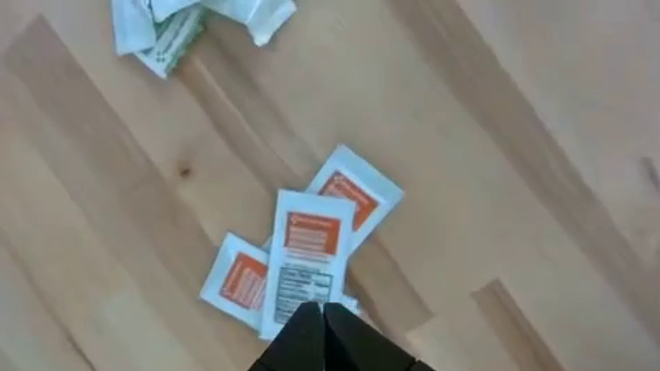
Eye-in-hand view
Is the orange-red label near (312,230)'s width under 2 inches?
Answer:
yes
